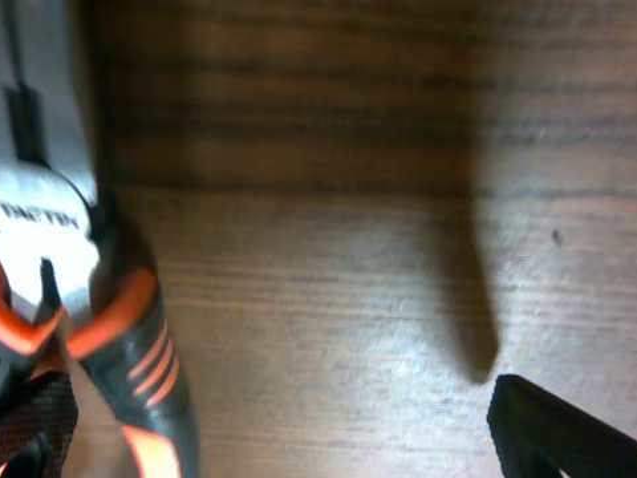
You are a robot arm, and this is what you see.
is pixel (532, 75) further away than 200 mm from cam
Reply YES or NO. NO
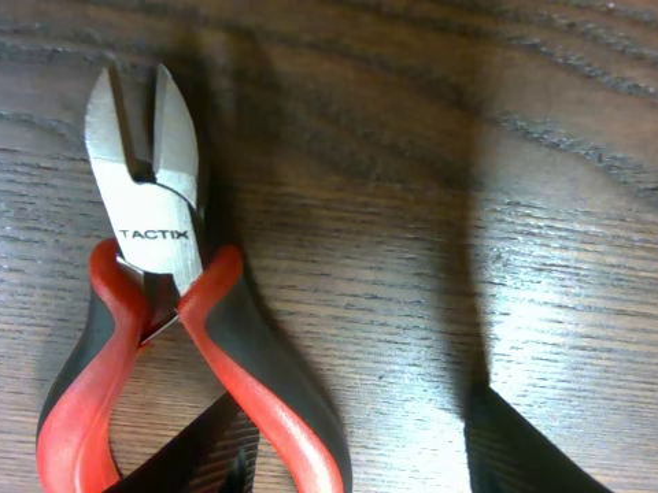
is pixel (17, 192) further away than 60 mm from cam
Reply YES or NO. YES
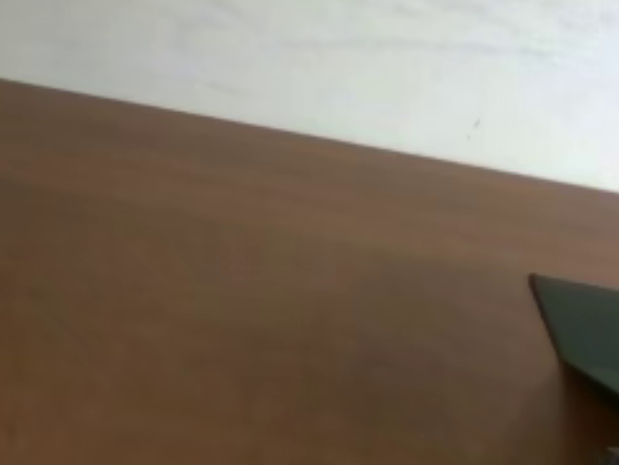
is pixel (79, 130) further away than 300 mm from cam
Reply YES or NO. YES
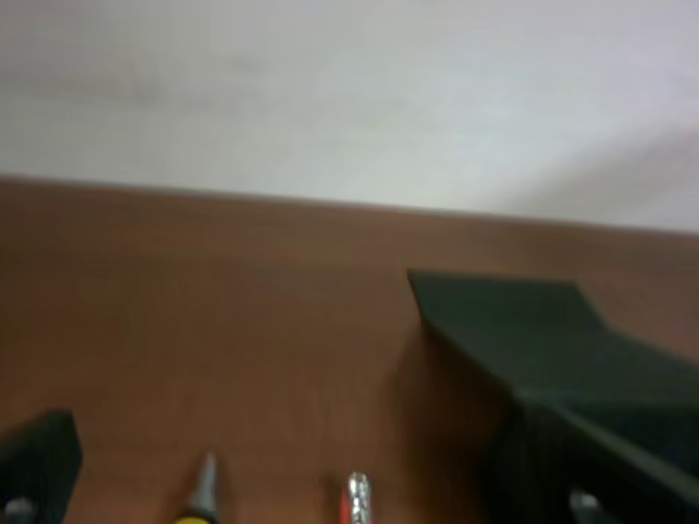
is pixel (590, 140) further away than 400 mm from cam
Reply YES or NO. YES
